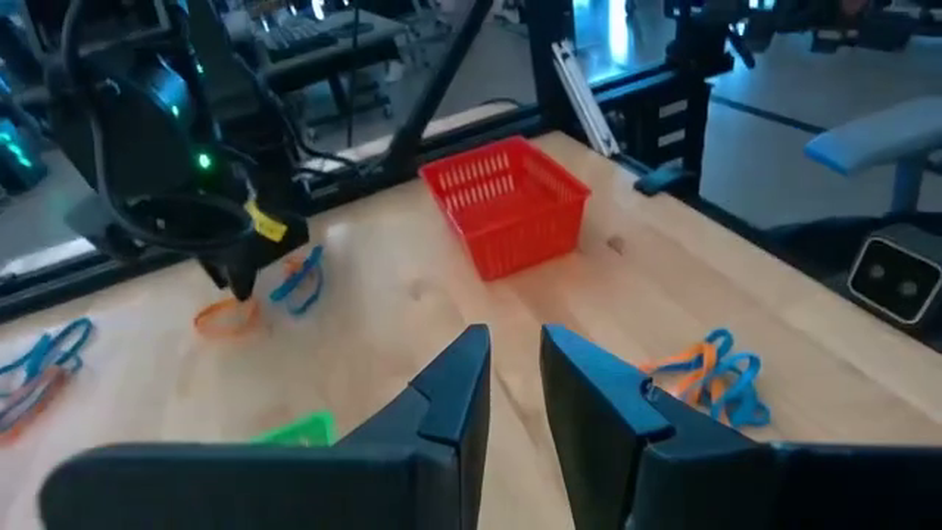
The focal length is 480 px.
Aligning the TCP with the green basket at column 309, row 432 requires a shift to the left.
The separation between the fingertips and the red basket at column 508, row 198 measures 40 centimeters.
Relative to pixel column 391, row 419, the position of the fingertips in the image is higher.
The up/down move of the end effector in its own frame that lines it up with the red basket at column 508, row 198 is 5 centimeters down.
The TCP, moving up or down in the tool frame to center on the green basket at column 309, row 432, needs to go 11 centimeters down.
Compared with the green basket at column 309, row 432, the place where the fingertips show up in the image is higher.
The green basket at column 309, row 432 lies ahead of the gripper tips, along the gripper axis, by 11 centimeters.
